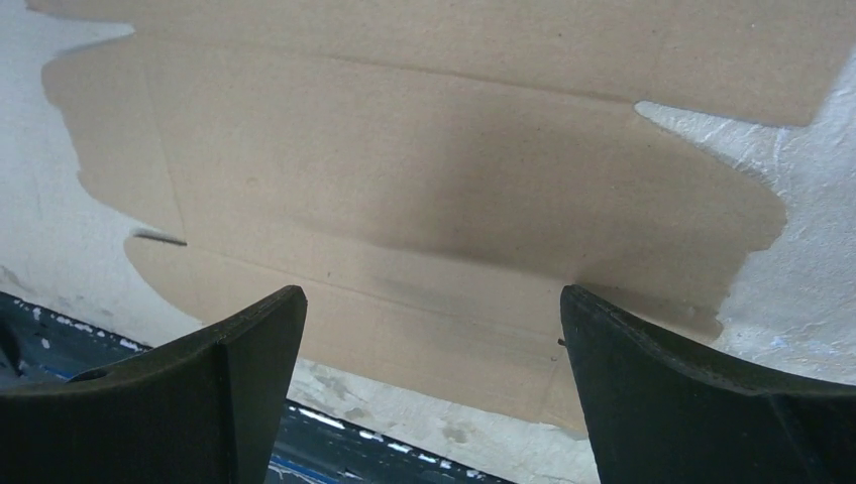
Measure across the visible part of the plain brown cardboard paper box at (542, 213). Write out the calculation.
True size ≈ 26.5 cm
Edges: (128, 213), (783, 214)
Size in pixels = √((783 − 128)² + (214 − 213)²) = 655 px
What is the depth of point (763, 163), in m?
0.120
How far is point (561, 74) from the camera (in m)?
0.124
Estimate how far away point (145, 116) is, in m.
0.178
